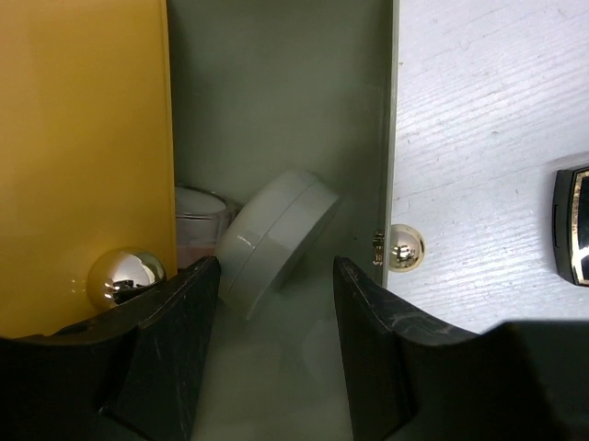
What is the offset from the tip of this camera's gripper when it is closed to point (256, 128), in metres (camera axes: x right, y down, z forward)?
(-0.014, -0.075, 0.071)

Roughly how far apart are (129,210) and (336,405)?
0.21 meters

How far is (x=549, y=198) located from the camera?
0.20m

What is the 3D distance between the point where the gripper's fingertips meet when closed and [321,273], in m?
0.09

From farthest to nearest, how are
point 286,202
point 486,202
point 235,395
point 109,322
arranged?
point 235,395, point 486,202, point 286,202, point 109,322

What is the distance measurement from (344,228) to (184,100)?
0.13 m

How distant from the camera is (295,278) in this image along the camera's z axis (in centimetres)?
24.0

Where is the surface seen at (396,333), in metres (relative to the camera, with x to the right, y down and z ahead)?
(0.020, 0.021, 0.068)

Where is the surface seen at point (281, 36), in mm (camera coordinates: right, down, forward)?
(-4, -110, 211)

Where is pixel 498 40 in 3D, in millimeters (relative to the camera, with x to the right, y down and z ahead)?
(115, -100, 195)

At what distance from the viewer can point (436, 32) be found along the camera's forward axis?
20.2cm

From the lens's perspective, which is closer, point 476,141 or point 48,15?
point 48,15

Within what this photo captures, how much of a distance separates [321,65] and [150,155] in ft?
0.41

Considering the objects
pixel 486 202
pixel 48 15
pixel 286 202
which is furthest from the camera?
pixel 486 202

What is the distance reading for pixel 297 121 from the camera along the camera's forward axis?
8.47 inches

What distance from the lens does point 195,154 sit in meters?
0.23

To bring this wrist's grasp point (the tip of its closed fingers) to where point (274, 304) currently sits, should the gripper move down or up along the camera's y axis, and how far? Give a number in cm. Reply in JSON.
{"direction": "down", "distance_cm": 3.8}

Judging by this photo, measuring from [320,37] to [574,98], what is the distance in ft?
0.46

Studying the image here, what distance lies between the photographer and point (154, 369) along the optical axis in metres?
0.08

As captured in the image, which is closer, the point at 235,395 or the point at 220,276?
the point at 220,276

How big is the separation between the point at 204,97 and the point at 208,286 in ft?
0.47

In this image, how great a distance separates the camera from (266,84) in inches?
8.46

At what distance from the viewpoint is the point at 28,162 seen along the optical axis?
99mm

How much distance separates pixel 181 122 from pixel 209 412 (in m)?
0.21

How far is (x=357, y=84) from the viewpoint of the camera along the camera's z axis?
208 millimetres

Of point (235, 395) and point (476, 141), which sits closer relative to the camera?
point (476, 141)

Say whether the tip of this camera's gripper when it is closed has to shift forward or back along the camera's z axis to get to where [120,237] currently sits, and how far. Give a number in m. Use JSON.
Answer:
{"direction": "back", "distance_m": 0.030}
